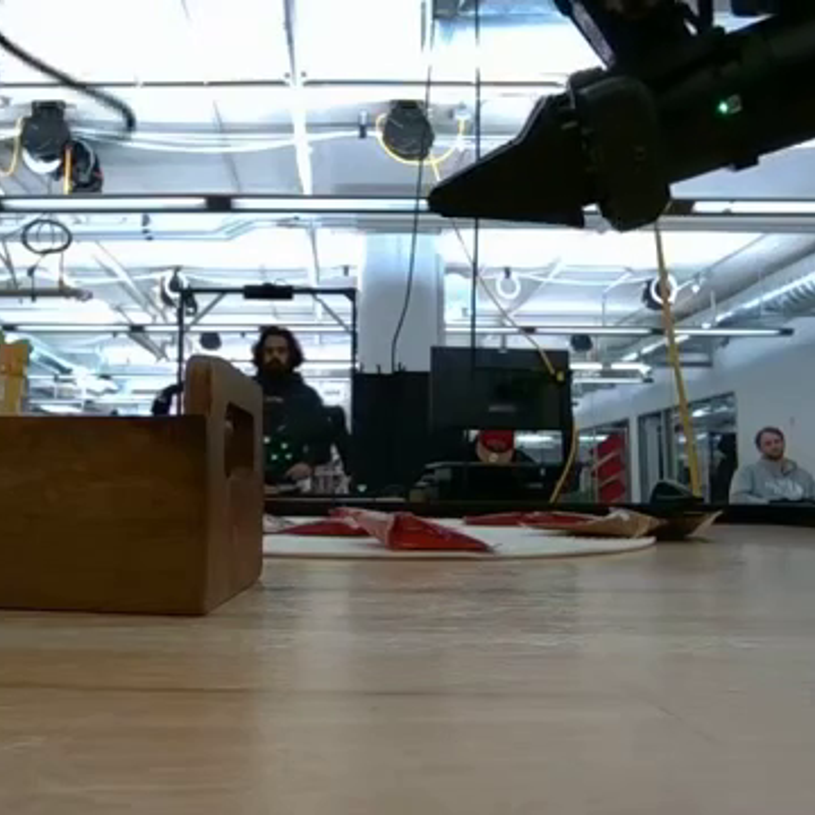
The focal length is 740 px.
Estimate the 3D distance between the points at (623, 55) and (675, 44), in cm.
7.2
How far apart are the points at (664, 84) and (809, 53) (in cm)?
5.4
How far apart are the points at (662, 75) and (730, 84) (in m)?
0.027
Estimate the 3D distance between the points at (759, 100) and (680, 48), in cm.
4.0
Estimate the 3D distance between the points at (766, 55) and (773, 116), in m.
0.025
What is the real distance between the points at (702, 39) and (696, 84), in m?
0.018
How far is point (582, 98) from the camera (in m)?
0.267
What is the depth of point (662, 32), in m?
0.313
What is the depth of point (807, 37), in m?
0.302
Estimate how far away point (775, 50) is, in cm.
30.5
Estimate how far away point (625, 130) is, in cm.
26.7
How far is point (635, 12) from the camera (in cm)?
31.3
